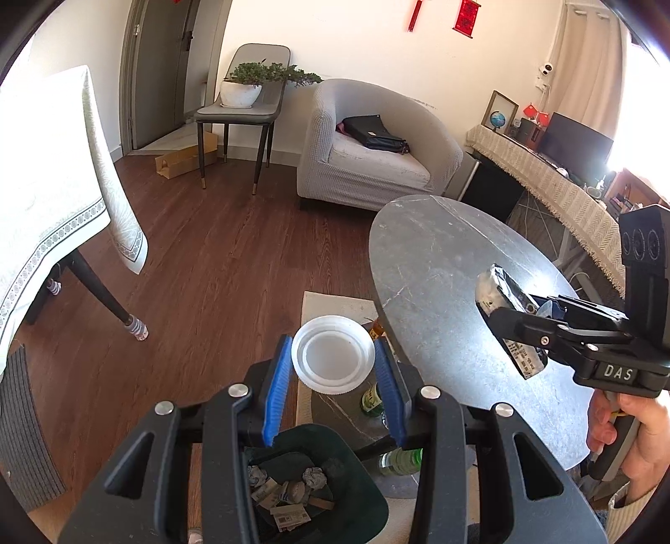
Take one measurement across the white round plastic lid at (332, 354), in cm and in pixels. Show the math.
Actual size ≈ 3.9 cm
Edge pixels: (332, 315), (332, 394)
Size in the image = 394 − 315 = 79 px
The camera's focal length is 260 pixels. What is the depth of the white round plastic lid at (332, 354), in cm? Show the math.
Distance from the camera = focal length × actual size ÷ size in the image = 260 × 3.9 ÷ 79 = 12.8 cm
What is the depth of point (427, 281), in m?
0.26
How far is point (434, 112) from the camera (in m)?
1.34
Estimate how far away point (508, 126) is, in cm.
128.0
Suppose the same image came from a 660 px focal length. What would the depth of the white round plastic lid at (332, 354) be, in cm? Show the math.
Distance from the camera = focal length × actual size ÷ size in the image = 660 × 3.9 ÷ 79 = 32.6 cm
